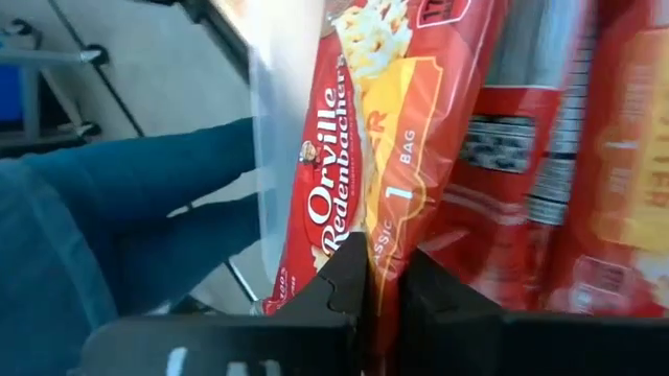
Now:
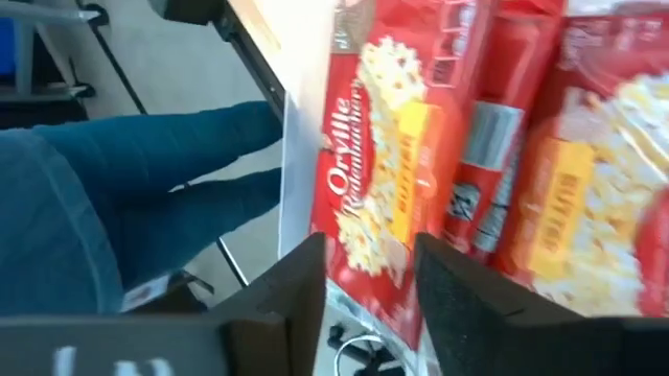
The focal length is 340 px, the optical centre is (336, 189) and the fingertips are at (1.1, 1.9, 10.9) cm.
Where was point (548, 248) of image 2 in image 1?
[659, 204]
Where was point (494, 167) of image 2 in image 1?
[552, 86]
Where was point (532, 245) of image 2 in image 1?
[629, 205]
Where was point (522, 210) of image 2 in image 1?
[603, 154]
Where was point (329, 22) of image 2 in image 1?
out of view
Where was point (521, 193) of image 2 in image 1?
[597, 130]
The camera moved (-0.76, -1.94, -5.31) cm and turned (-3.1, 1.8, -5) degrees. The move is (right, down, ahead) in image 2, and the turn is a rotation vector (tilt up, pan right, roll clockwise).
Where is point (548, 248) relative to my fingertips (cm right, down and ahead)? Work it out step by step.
In image 1: (659, 204)
Lens distortion: small
Corrected for the turn = (659, 204) rotated by (3.1, -1.8, 5) degrees = (637, 212)
Parallax in x = 637 - 548 = 89 px
Pixels from centre = 637 - 336 = 301 px
Depth = (focal length · move right - pixels from centre · move ahead) / parallax = (340 · (-0.76) - 301 · (-5.31)) / 89 = (-258.4 - (-1598.31)) / 89 = 1339.91 / 89 = 15.1 cm
Right of the camera = (x - centre x) · depth / focal length = (548 - 336) · 15.1 / 340 = 9.4 cm
Down from the camera = (y - centre y) · depth / focal length = (248 - 189) · 15.1 / 340 = 2.6 cm
Offset = (right, down, depth) - fingertips = (9.4, 2.6, 15.1) - (1.1, 1.9, 10.9) = (8.3, 0.7, 4.2) cm
Between the fingers? no
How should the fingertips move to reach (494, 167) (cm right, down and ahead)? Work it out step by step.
In image 1: (552, 86)
Lens distortion: small
Corrected for the turn = (552, 86) rotated by (3.1, -1.8, 5) degrees = (550, 87)
Parallax in y = 87 - 167 = -80 px
Pixels from centre = 87 - 189 = -102 px
Depth = (focal length · move down - pixels from centre · move ahead) / parallax = (340 · (-1.94) - (-102) · (-5.31)) / (-80) = (-659.6 - 541.62) / (-80) = -1201.22 / (-80) = 15.0 cm
Right of the camera = (x - centre x) · depth / focal length = (494 - 336) · 15.0 / 340 = 7.0 cm
Down from the camera = (y - centre y) · depth / focal length = (167 - 189) · 15.0 / 340 = -1.0 cm
Offset = (right, down, depth) - fingertips = (7.0, -1.0, 15.0) - (1.1, 1.9, 10.9) = (5.9, -2.9, 4.1) cm
Between the fingers? no
